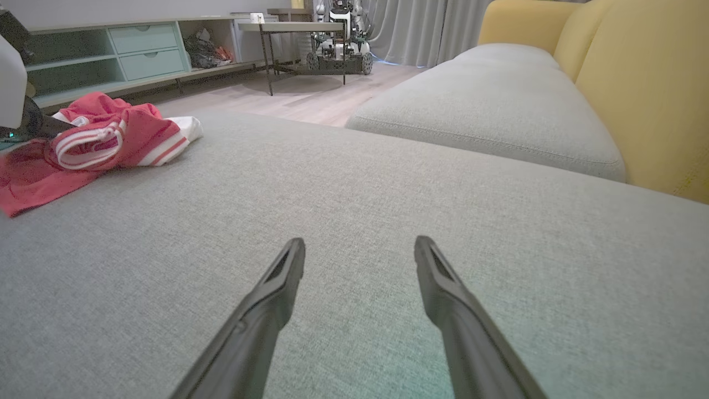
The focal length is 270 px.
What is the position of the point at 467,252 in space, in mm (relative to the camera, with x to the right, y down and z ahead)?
(76, 36, 186)

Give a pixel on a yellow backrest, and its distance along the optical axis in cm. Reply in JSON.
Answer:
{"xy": [636, 83], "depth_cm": 56.3}

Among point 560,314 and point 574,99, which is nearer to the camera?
point 560,314

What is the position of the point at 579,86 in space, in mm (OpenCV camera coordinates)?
(862, -437, 1039)

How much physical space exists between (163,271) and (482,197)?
0.822ft

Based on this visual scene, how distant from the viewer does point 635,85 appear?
22.39 inches

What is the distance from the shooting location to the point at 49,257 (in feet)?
0.635

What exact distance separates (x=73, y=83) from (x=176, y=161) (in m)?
2.172

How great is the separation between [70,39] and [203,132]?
2.132m

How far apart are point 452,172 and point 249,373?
266 millimetres

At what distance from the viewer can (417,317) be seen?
149 mm

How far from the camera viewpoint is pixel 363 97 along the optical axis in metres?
2.091

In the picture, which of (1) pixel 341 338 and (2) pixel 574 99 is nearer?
(1) pixel 341 338

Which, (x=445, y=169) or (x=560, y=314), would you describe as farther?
(x=445, y=169)

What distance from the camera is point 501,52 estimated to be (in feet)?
4.985

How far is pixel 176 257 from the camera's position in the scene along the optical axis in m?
0.188

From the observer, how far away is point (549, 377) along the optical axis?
12.3 cm

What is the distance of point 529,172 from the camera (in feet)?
0.941
